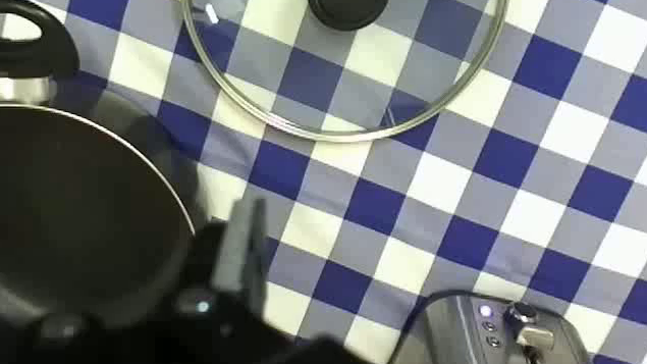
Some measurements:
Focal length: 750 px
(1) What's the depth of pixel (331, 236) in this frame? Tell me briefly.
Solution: 25.4 inches.
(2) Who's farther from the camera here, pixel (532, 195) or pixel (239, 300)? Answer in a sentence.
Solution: Pixel (532, 195) is further away.
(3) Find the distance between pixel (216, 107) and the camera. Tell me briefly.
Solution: 23.8 inches, roughly.
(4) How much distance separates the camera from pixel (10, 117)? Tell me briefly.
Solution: 23.7 inches or so.
